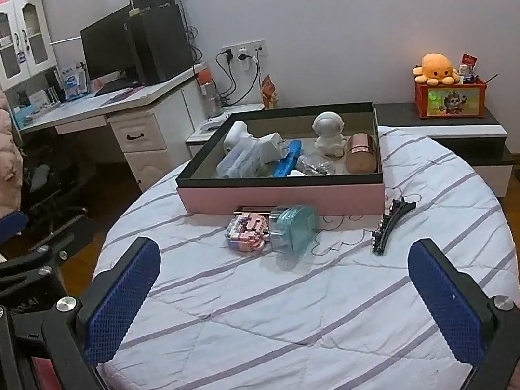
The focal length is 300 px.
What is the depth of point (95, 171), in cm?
234.9
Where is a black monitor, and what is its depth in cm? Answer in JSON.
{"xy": [104, 40], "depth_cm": 147.4}
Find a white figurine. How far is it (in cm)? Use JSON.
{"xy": [329, 125], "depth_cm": 46.6}
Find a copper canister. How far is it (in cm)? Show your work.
Position in the image: (361, 147)
Opposite edges: (346, 153), (376, 153)
Span in pixels = 376 - 346 = 30 px
Physical span ≈ 4.3 cm
Depth = focal length × physical span / span in pixels = 300 × 4.3 / 30 = 43.0 cm
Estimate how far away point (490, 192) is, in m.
0.337
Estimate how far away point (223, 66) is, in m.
1.566
